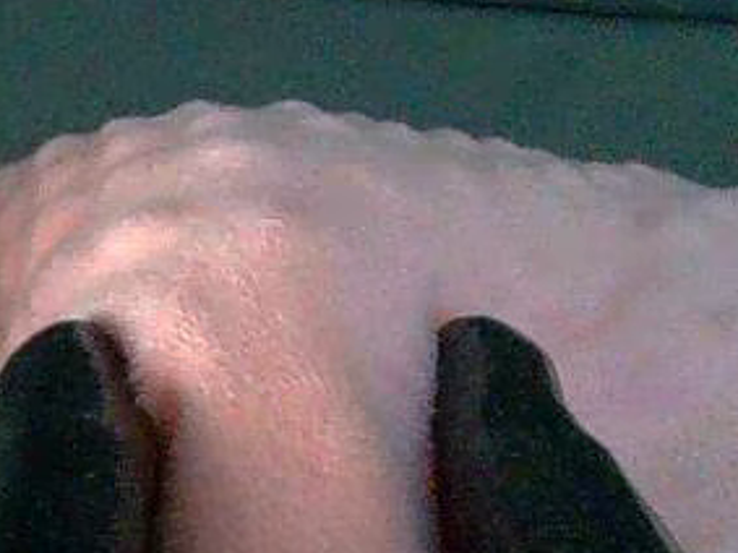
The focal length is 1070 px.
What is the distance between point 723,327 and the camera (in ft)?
0.437

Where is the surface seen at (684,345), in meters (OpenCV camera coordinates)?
(0.036, 0.008, 0.129)

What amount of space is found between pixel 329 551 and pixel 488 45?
10.57 inches

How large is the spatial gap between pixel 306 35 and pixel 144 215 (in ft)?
0.697

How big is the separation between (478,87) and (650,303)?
192 mm

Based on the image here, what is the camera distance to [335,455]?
7.9 cm

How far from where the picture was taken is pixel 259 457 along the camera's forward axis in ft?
0.257

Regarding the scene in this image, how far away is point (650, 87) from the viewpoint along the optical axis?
1.082ft

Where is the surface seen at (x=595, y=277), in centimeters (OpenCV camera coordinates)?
(2.6, 0.0, 13.0)

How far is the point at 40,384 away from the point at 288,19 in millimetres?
246

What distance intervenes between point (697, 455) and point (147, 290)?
6.2cm

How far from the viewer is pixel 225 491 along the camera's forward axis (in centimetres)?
7.7

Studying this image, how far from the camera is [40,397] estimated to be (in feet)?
0.249

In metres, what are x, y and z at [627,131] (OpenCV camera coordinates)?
(0.073, -0.041, 0.318)

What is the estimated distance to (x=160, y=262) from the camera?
3.81 inches

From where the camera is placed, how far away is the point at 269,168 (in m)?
0.109

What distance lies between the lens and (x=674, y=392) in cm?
12.3

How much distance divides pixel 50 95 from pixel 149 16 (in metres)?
0.042
